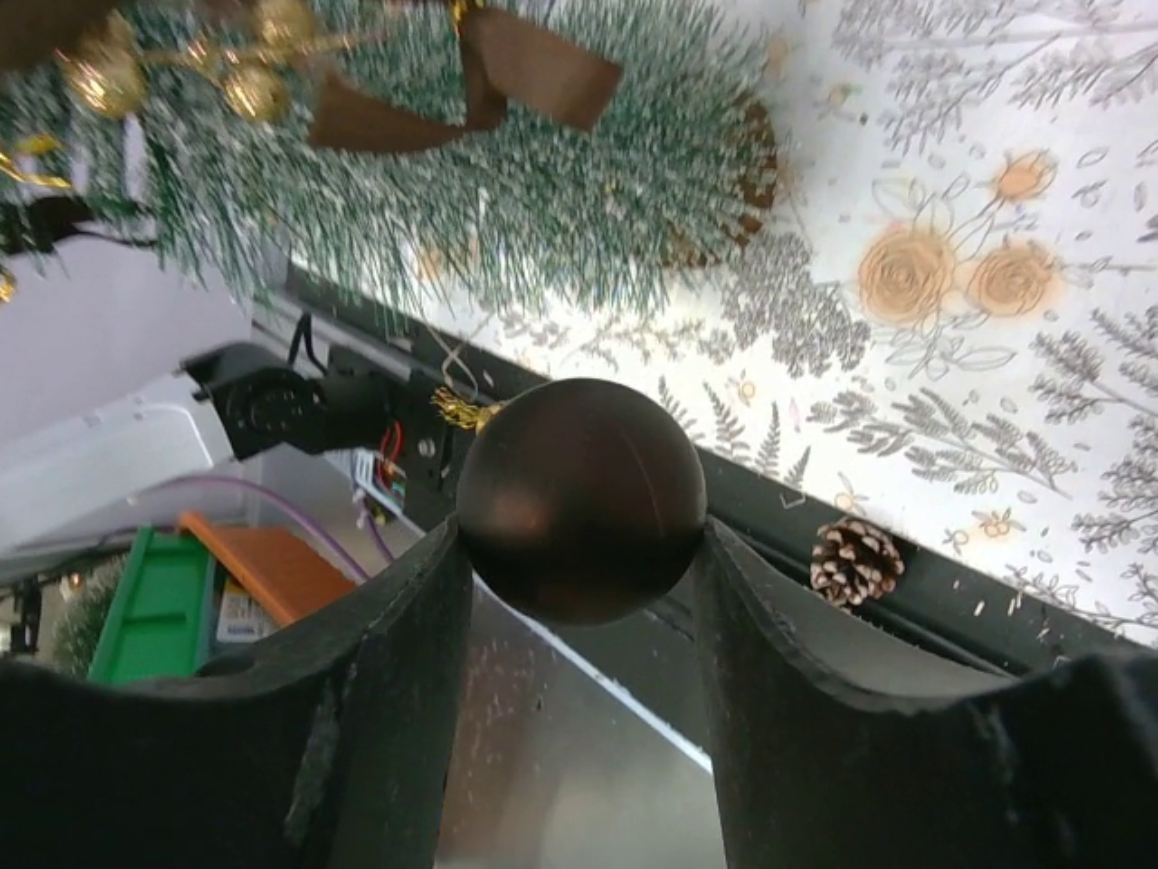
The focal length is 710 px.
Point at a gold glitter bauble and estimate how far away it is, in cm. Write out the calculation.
Location: (256, 89)
Edges: (237, 113), (276, 74)
Size in the image = sqrt((276 - 237)^2 + (113 - 74)^2) = 55 px
True size ≈ 1.3 cm
Depth = focal length * true size / size in the image = 710 * 1.3 / 55 = 16.8 cm
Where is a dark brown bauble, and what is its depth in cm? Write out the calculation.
Location: (581, 487)
Edges: (458, 501), (704, 501)
Size in the image = 704 - 458 = 246 px
True size ≈ 4.6 cm
Depth = focal length * true size / size in the image = 710 * 4.6 / 246 = 13.3 cm
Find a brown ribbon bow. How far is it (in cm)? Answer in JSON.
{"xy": [520, 62], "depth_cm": 18.8}
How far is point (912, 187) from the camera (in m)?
0.298
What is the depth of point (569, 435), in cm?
12.4
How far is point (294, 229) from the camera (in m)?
0.229
